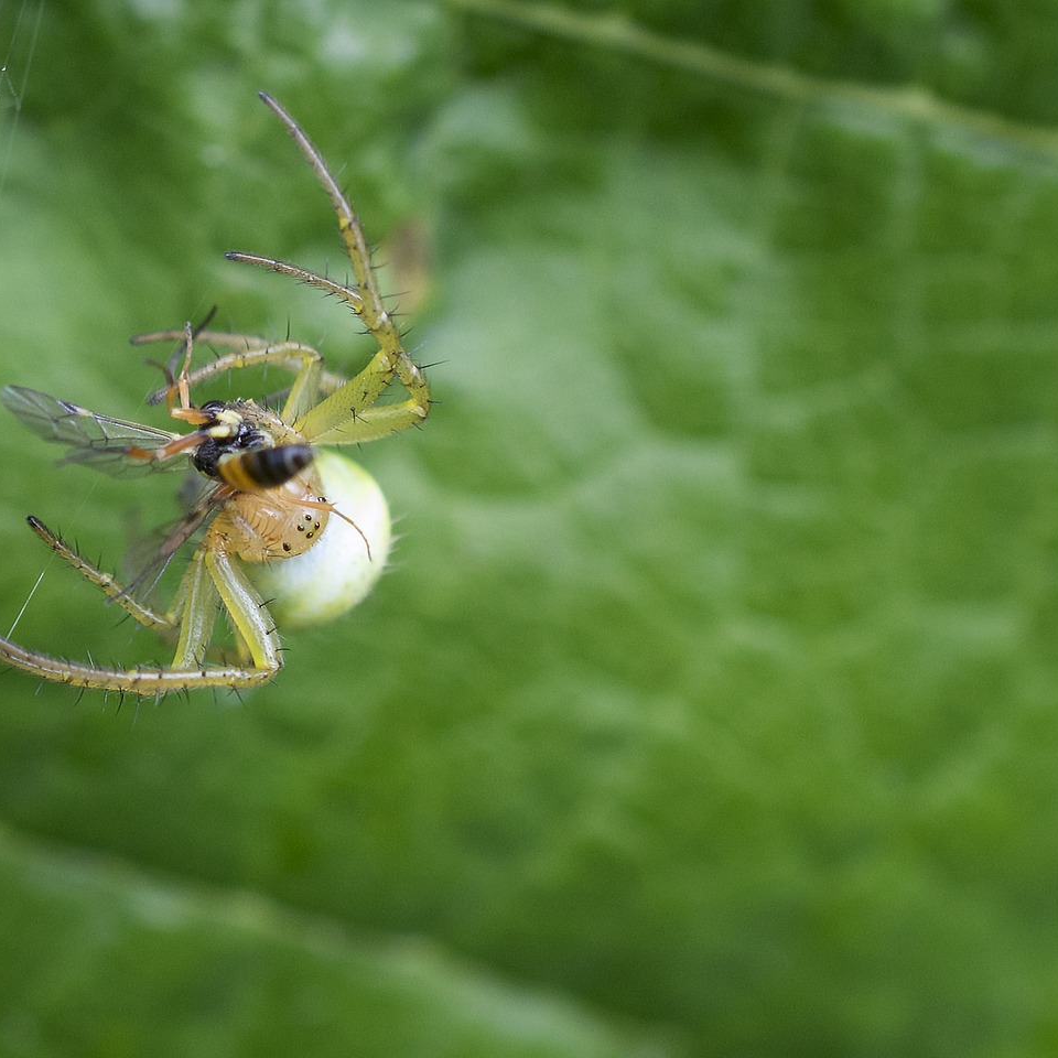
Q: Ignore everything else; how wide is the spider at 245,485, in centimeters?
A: It measures about 1.1 centimeters.
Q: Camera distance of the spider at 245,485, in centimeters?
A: Looks like 3.7 centimeters.
